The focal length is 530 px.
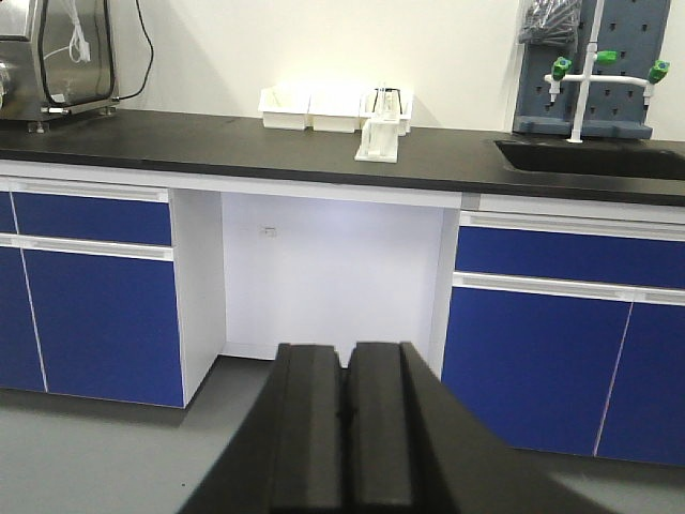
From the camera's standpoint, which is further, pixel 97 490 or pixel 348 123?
pixel 348 123

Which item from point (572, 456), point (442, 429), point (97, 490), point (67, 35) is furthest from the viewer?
point (67, 35)

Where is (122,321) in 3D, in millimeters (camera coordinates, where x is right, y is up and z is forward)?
(-558, -213, 1360)

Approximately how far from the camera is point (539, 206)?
1.11m

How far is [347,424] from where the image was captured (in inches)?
3.41

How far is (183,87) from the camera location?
1868 mm

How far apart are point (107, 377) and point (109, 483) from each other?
0.27 metres

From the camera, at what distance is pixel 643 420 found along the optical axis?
4.080 ft

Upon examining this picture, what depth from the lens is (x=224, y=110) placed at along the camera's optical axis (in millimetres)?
1878

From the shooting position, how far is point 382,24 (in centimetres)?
171.2

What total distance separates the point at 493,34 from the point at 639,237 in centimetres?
86.5

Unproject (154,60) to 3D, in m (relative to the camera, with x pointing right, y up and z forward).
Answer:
(-0.646, 0.618, 1.849)

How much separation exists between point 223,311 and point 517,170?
98.4cm

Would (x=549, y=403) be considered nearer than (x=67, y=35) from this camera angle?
Yes

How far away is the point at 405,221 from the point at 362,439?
1.46m

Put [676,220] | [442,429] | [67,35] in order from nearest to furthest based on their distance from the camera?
[442,429], [676,220], [67,35]

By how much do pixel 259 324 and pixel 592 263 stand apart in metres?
1.01

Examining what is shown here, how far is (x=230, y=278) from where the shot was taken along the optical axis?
166.7 centimetres

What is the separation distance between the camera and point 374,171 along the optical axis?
3.789 feet

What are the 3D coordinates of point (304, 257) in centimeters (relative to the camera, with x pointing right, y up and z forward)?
(-11.2, -5.8, 161.0)

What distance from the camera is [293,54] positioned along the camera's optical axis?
5.843ft

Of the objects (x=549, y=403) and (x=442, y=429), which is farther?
(x=549, y=403)

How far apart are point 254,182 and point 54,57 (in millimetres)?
736
